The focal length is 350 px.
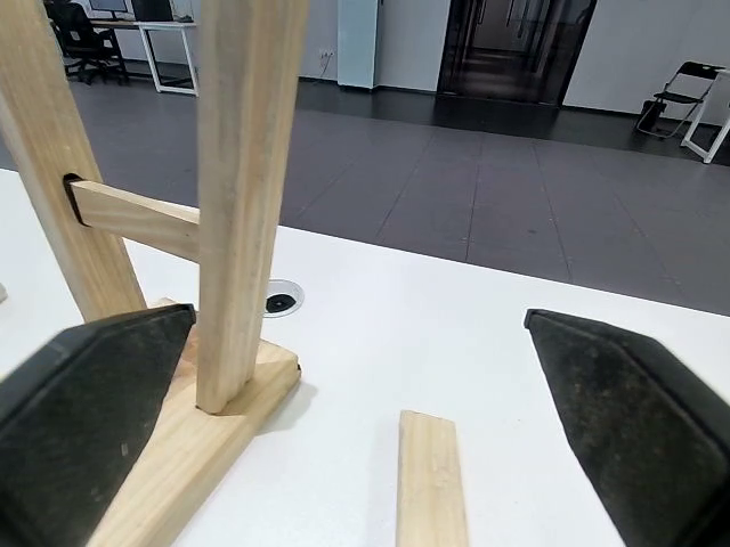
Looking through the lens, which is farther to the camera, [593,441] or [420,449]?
[420,449]

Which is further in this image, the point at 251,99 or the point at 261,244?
the point at 261,244

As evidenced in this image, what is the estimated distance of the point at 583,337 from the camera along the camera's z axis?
0.073m

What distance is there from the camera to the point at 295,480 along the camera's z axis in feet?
0.698

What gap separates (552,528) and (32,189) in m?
0.351

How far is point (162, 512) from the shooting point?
177 millimetres

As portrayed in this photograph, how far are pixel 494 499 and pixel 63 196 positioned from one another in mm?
308

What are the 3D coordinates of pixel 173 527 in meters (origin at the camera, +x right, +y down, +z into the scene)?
(-0.100, 0.123, 0.182)

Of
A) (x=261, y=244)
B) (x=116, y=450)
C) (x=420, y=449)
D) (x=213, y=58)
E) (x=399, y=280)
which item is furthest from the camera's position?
(x=399, y=280)

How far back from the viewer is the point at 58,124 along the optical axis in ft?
0.615

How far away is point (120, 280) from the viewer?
229mm

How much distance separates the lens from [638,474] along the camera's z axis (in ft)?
0.190

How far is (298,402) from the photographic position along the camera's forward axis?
0.834ft

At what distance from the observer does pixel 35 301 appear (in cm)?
32.1

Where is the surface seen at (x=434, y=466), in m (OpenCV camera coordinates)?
(0.043, 0.107, 0.213)

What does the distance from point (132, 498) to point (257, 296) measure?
0.123 m

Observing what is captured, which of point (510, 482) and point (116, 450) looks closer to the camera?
point (116, 450)

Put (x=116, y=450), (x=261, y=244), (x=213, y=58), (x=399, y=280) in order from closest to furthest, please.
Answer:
(x=116, y=450) < (x=213, y=58) < (x=261, y=244) < (x=399, y=280)

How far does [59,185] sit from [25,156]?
0.064 ft

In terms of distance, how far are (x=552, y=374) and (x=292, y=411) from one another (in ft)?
0.661

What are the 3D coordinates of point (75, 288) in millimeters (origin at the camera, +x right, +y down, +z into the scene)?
(-178, -3, 214)

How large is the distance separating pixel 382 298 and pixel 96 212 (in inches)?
9.36

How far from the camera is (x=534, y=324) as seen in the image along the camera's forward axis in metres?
0.091
